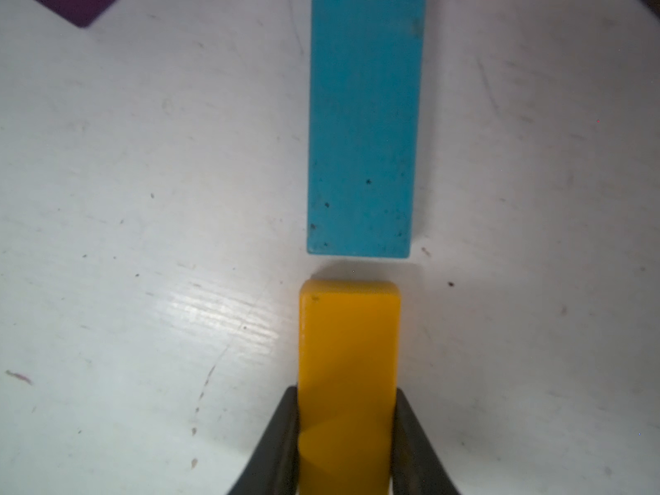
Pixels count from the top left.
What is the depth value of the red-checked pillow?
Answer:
I can't spot any red-checked pillow.
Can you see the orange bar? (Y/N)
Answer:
Y
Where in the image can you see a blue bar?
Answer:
(364, 129)
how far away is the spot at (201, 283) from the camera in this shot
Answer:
~9cm
